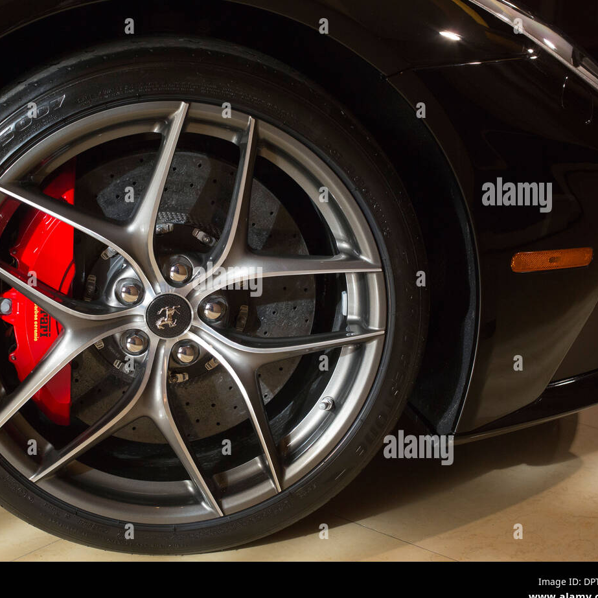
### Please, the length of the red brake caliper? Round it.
It's about 1 foot long.

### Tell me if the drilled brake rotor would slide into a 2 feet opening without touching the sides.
Yes

